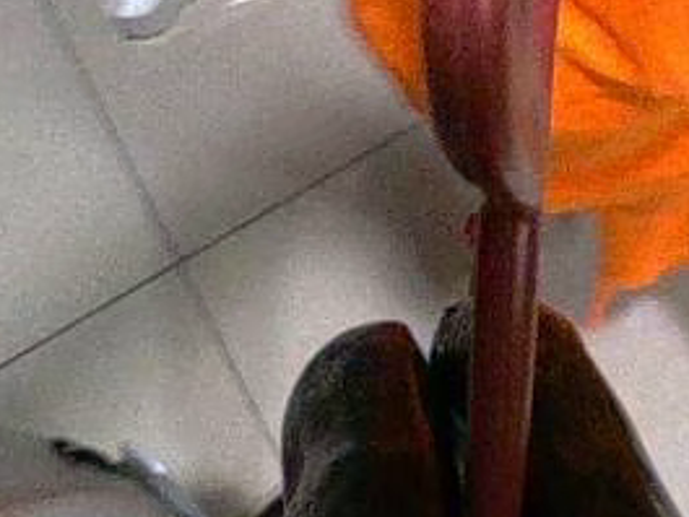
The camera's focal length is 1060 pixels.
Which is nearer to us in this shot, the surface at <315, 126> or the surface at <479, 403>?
surface at <479, 403>
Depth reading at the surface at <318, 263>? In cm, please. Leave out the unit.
85.1
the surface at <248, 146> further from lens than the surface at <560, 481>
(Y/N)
Y
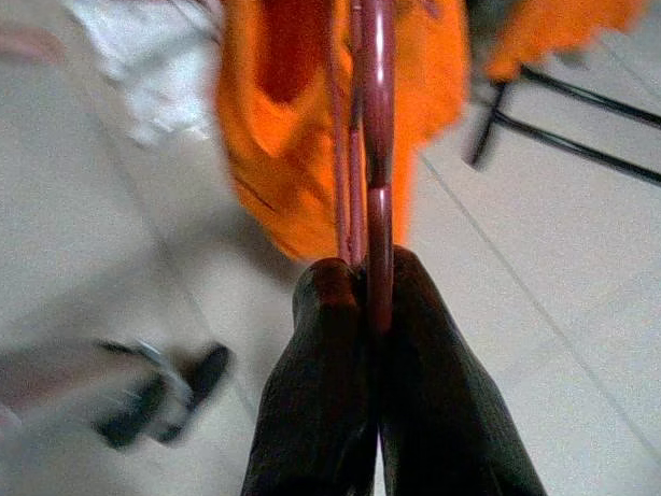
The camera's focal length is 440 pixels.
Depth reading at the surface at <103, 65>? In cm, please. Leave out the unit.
90.9
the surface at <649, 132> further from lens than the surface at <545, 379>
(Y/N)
Y
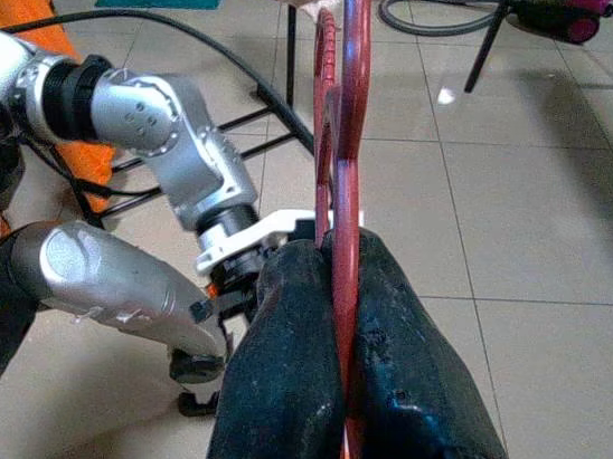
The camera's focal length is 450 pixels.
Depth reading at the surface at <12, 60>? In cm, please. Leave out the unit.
31.6
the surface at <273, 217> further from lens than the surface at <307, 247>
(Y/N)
Y
